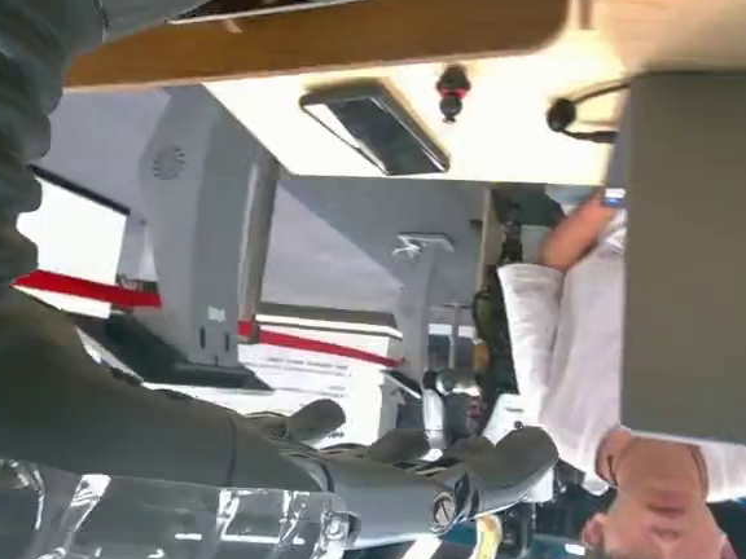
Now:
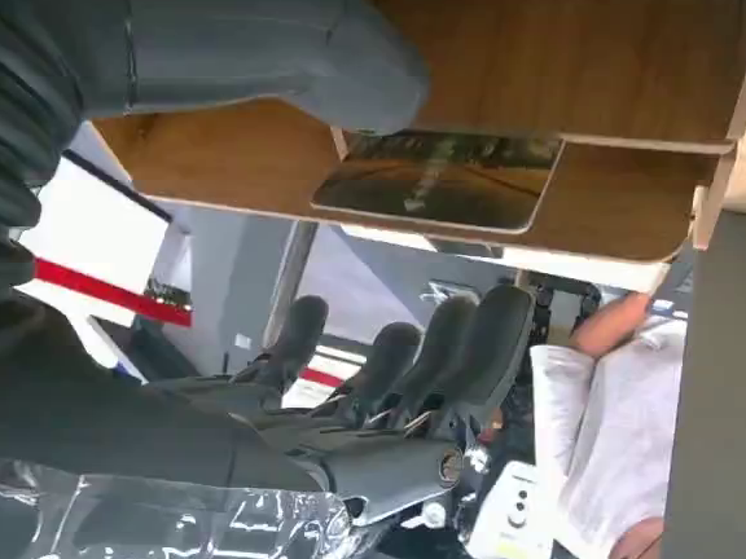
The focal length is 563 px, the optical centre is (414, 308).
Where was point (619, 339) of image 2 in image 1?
[584, 248]
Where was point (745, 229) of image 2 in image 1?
[662, 89]
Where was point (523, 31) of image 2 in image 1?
out of view
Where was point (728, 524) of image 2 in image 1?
[668, 359]
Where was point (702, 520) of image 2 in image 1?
[643, 360]
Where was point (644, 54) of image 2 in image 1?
out of view
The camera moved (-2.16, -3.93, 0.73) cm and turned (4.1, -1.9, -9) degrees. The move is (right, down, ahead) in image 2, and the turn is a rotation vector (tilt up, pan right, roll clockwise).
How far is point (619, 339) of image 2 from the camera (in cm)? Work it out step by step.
In image 1: (584, 248)
Lens distortion: small
With the camera's turn undone = (584, 248) rotated by (-4.1, 1.9, 9) degrees = (608, 317)
Shift in y = 317 - 339 = -22 px
Pixels from centre = 317 - 308 = 9 px
Depth = (focal length × move down - pixels from centre × move ahead) / shift = (563 × (-3.93) - 9 × 0.73) / (-22) = (-2212.59 - 6.57) / (-22) = -2219.16 / (-22) = 100.9 cm
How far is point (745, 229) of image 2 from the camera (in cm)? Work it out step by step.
In image 1: (662, 89)
Lens distortion: small
With the camera's turn undone = (662, 89) rotated by (-4.1, 1.9, 9) degrees = (707, 173)
Shift in y = 173 - 229 = -56 px
Pixels from centre = 173 - 308 = -135 px
Depth = (focal length × move down - pixels from centre × move ahead) / shift = (563 × (-3.93) - (-135) × 0.73) / (-56) = (-2212.59 - (-98.55)) / (-56) = -2114.04 / (-56) = 37.8 cm
